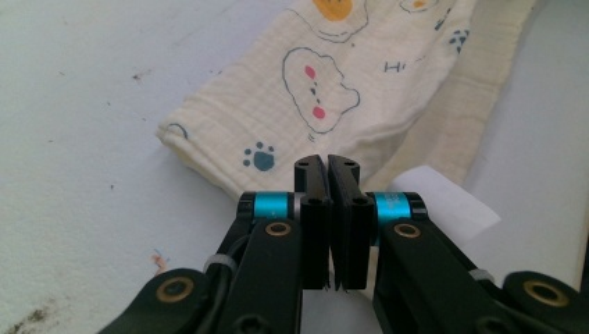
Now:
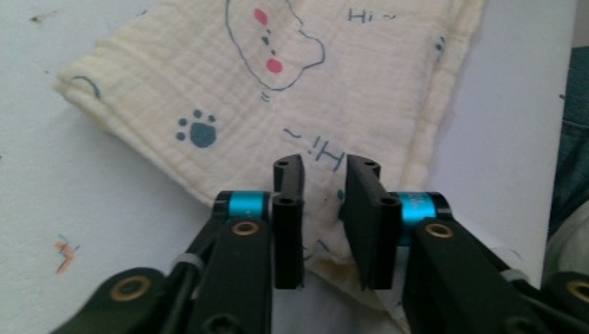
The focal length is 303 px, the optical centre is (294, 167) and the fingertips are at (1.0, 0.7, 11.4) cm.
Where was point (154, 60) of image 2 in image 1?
[227, 106]
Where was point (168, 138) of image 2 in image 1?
[237, 164]
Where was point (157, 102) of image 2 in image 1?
[228, 137]
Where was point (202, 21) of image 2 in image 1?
[264, 75]
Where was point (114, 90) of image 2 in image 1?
[197, 131]
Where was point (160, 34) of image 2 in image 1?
[231, 86]
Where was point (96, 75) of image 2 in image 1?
[184, 121]
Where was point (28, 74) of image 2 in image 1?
[130, 121]
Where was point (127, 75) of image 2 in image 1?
[206, 119]
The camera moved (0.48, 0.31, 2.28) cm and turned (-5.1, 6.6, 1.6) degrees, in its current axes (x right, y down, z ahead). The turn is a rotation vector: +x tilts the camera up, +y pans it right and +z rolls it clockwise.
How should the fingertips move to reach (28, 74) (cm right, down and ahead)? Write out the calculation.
In image 1: (130, 121)
Lens distortion: small
With the camera's turn undone = (130, 121) rotated by (5.1, -6.6, -1.6) degrees = (76, 94)
Disparity in x = 76 - 28 = 48 px
Pixels from centre = 76 - 294 = -218 px
Depth = (focal length · move right - pixels from centre · move ahead) / disparity = (303 · 0.48 - (-218) · 2.28) / 48 = (145.44 - (-497.04)) / 48 = 642.48 / 48 = 13.4 cm
Right of the camera = (x - centre x) · depth / focal length = (28 - 294) · 13.4 / 303 = -11.8 cm
Down from the camera = (y - centre y) · depth / focal length = (74 - 167) · 13.4 / 303 = -4.1 cm
From the fingertips = (right, down, depth) - fingertips = (-11.8, -4.1, 13.4) - (1.0, 0.7, 11.4) = (-12.8, -4.8, 2.0) cm
Between the fingers? no
